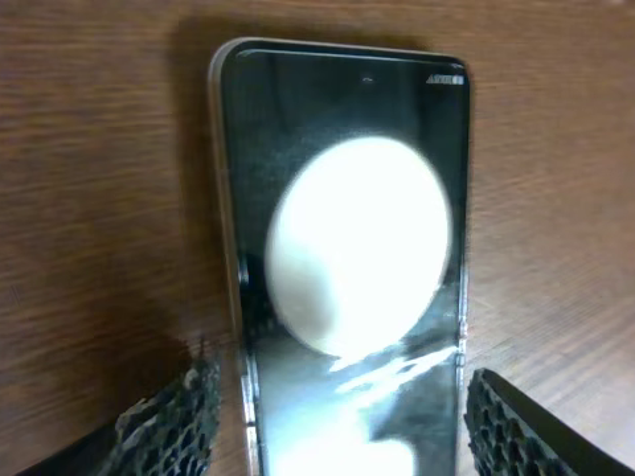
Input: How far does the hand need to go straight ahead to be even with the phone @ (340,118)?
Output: About 0.9 in
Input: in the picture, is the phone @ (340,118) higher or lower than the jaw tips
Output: Higher
